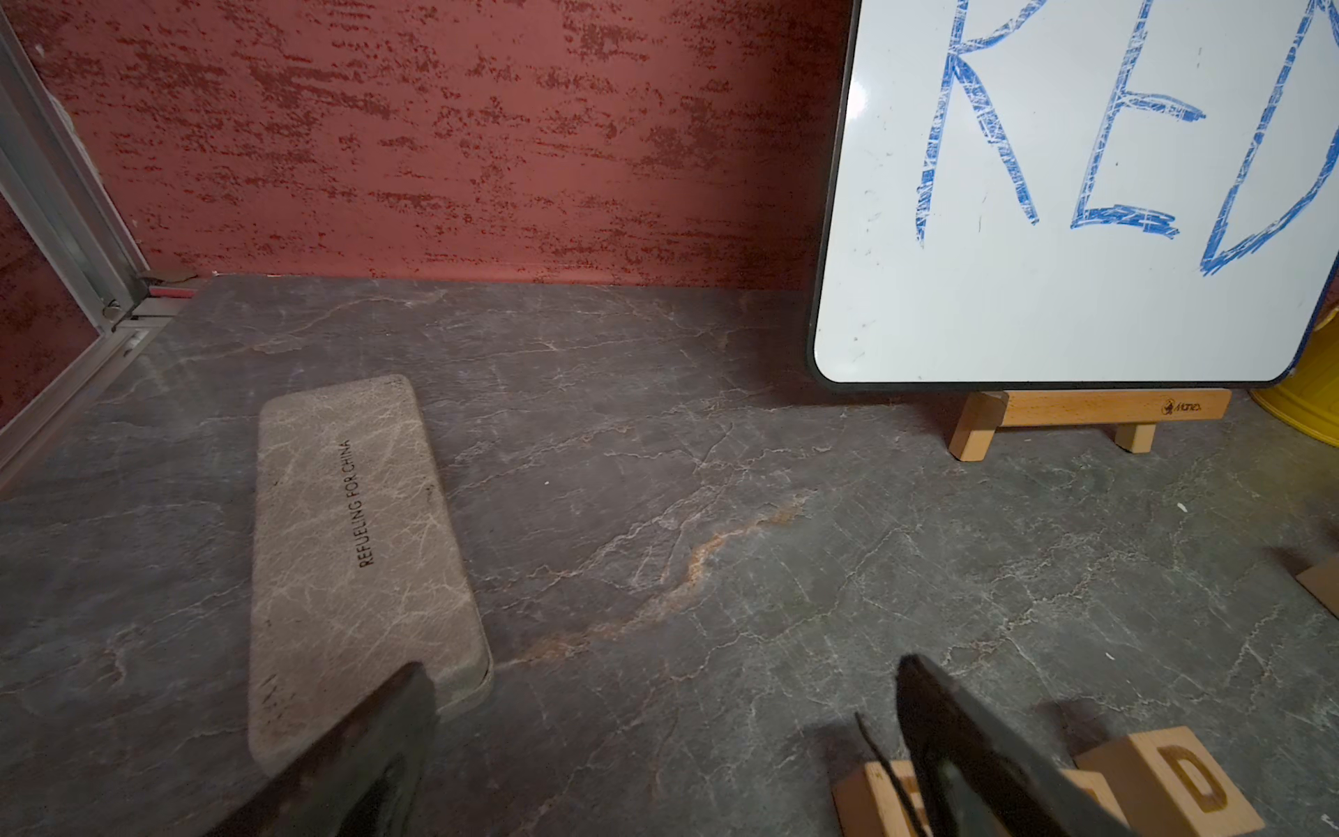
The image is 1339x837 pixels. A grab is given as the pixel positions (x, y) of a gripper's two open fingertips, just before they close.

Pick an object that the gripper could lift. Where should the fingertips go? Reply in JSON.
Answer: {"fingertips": [[247, 589], [475, 513]]}

